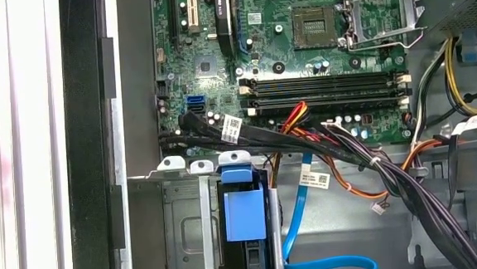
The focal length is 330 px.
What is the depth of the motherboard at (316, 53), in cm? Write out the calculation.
Actual size: about 24.2 cm
Edge pixels: (156, 53), (404, 53)
Size in the image = 404 - 156 = 248 px
Depth = focal length * actual size / size in the image = 330 * 24.2 / 248 = 32.2 cm
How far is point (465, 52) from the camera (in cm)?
32.9
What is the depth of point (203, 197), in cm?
17.9
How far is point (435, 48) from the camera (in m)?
0.326
